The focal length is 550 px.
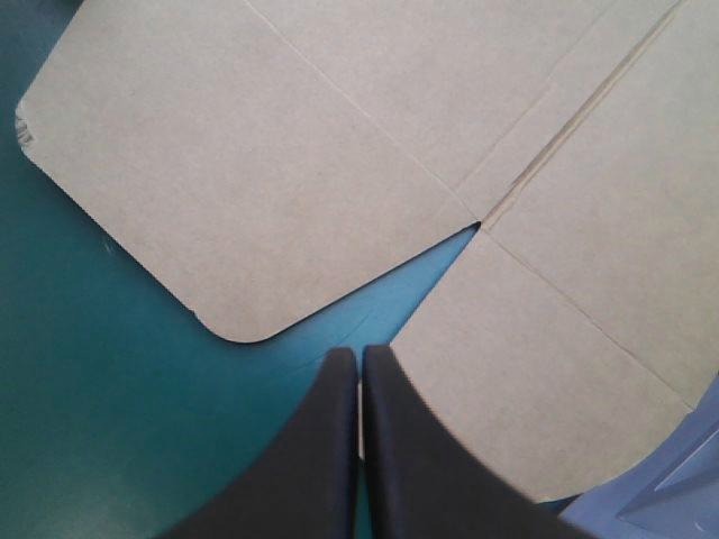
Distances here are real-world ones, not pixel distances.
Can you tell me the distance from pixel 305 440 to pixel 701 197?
20.5 centimetres

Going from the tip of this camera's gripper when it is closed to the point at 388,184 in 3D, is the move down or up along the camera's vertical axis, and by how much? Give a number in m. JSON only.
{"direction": "up", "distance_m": 0.053}

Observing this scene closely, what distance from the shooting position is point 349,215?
208 millimetres

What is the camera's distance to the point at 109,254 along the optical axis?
0.201 metres

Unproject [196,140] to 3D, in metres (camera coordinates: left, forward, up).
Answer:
(0.060, 0.210, 0.038)

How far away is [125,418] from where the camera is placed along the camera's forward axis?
0.190 metres

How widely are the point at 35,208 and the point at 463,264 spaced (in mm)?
157

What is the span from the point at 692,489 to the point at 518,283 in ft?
0.303

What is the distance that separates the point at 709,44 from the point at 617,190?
0.079 meters

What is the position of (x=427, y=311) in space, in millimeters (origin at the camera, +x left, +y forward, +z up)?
(-26, 203, -26)

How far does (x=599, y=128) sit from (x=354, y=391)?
175mm

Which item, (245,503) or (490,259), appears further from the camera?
(490,259)

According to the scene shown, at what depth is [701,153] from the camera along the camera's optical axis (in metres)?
0.224

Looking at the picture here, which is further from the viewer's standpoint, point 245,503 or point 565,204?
point 565,204

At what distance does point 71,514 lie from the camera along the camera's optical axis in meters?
0.182

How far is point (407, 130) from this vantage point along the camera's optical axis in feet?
0.710

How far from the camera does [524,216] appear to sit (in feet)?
0.699

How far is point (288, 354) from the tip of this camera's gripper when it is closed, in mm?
82

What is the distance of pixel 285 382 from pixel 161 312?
0.051 metres

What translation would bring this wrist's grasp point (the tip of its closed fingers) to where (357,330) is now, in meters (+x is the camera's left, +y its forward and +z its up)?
(0.001, 0.081, -0.001)

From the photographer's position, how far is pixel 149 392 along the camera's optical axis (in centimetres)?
19.2

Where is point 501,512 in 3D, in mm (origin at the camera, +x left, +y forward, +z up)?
(-16, 62, -30)

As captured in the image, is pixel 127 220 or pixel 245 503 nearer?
pixel 245 503

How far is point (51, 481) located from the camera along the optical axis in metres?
0.183

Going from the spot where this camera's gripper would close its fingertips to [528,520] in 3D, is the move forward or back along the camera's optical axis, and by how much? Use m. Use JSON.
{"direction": "back", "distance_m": 0.060}
